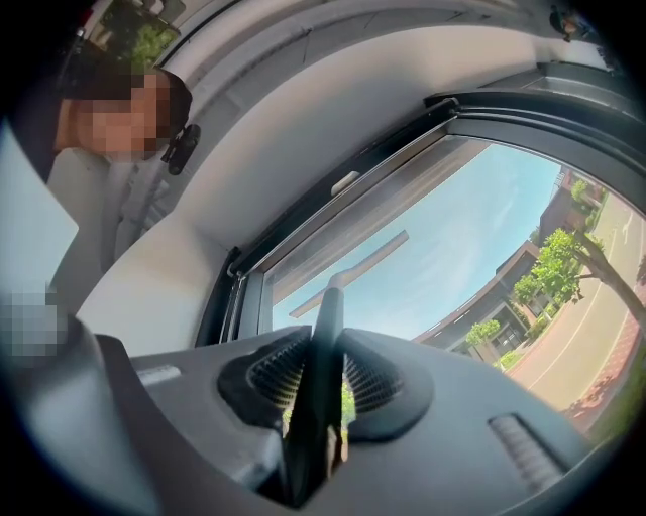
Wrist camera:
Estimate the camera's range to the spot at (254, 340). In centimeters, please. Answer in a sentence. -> The picture puts the spot at (254, 340) at a depth of 7.7 cm.
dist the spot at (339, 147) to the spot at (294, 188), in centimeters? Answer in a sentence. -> The spot at (339, 147) and the spot at (294, 188) are 17.2 cm apart.
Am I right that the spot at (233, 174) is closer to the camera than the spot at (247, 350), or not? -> nope
